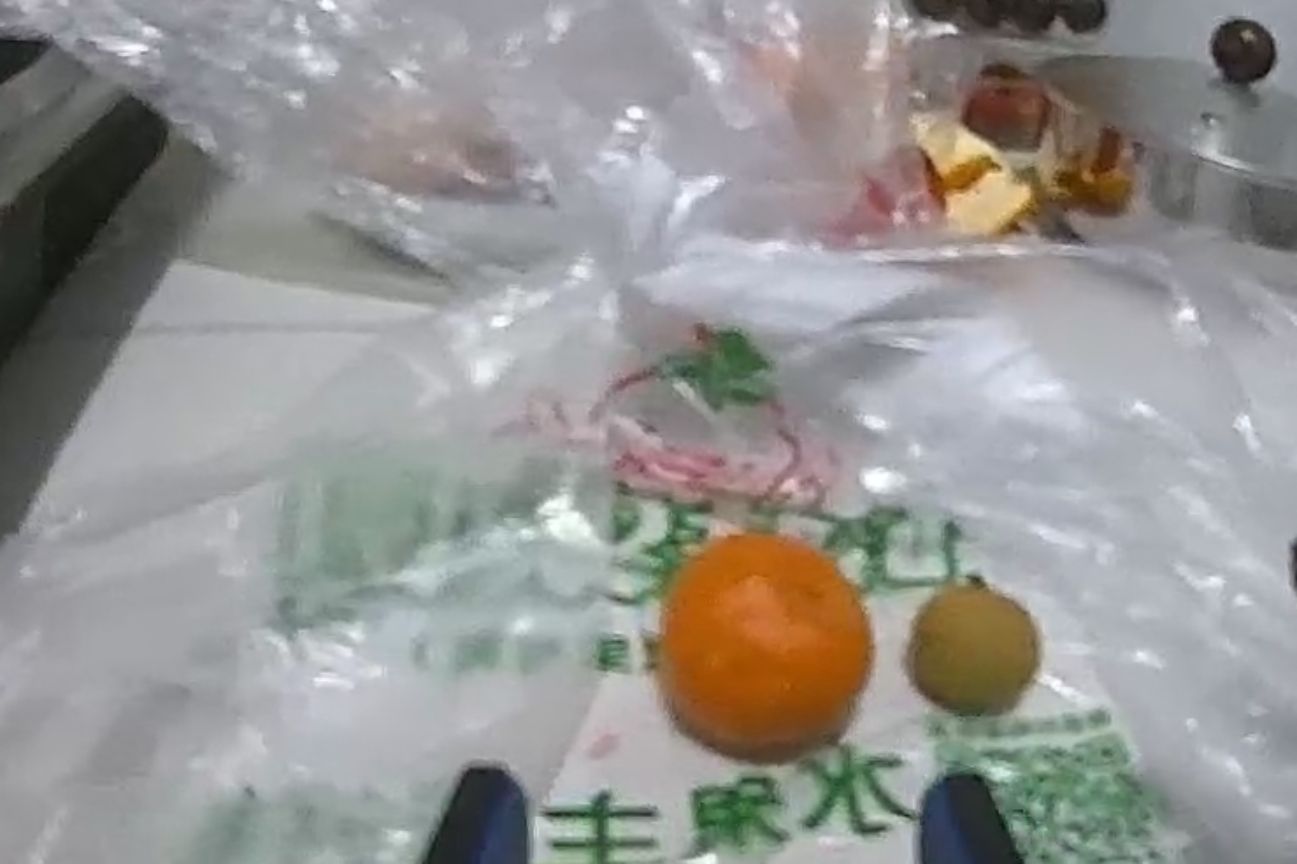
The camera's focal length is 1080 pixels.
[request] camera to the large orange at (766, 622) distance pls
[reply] Roughly 7.4 in
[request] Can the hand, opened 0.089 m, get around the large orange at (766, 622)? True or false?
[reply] True
